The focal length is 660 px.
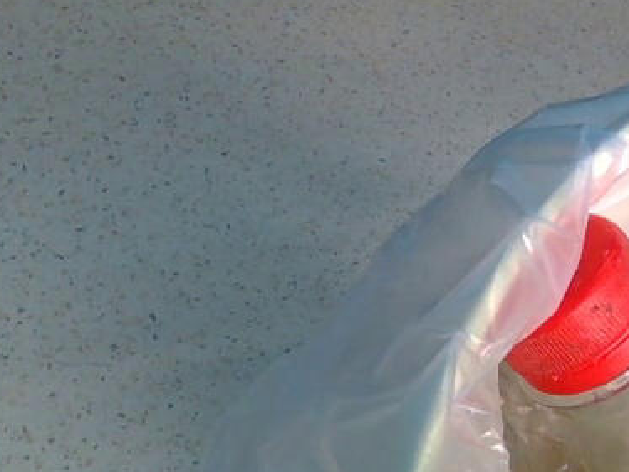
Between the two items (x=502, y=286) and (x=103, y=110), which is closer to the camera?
(x=502, y=286)

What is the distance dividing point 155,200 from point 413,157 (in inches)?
7.29

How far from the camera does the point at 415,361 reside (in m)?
0.080

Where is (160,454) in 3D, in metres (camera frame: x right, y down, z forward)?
(-0.082, 0.117, 0.345)

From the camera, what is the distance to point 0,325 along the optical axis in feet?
1.162

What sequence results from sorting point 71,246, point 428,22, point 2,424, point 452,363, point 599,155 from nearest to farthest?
point 452,363 < point 599,155 < point 2,424 < point 71,246 < point 428,22

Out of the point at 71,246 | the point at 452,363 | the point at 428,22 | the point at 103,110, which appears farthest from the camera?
the point at 428,22

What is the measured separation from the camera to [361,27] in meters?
0.516

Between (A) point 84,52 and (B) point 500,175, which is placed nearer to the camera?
(B) point 500,175

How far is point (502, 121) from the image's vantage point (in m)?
0.516

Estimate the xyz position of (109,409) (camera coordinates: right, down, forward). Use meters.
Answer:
(-0.109, 0.093, 0.349)

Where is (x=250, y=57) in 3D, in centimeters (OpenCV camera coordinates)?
(-4.3, -12.3, 47.5)

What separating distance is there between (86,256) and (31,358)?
2.56 inches

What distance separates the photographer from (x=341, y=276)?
0.420m

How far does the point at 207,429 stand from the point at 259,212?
14.0cm

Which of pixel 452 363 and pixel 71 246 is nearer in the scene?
pixel 452 363

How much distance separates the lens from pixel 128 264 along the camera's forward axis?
1.268 ft

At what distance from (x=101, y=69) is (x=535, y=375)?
39.2cm

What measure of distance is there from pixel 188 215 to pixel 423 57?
9.20 inches

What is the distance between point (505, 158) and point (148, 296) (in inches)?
12.07

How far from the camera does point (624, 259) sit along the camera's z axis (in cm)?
10.6

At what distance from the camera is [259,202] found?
42.7 cm

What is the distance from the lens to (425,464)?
0.222ft
